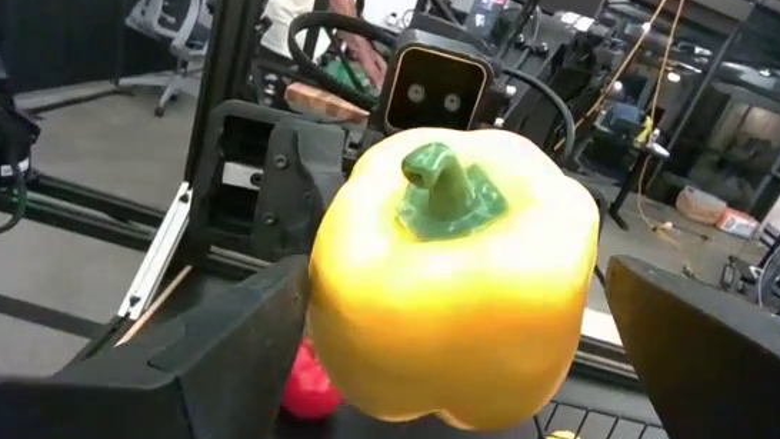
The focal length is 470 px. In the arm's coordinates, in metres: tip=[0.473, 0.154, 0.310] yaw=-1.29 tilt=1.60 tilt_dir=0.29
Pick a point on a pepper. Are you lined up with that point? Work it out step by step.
Pepper: pixel (453, 272)
Where the gripper would land if lowered vertically: (471, 279)
Gap right in the picture ≈ -0.007 m
Gap up in the picture ≈ -0.009 m
Picture right, in the arm's axes = (cos(yaw), sin(yaw)) = (cos(-1.29), sin(-1.29)) = (0.277, -0.961)
Picture up, in the arm's axes = (-sin(yaw), cos(yaw)) = (0.961, 0.277)
Move = gap right · picture right + gap up · picture up = -0.007 · (0.277, -0.961) + (-0.009) · (0.961, 0.277) = (-0.011, 0.004) m
Target = tip + move = (0.473, 0.154) + (-0.011, 0.004) = (0.462, 0.158) m
Distance to move = √((-0.011)² + 0.004²) = 0.012 m
Lined up (within 0.02 m)? 0.012 < 0.02, so yes
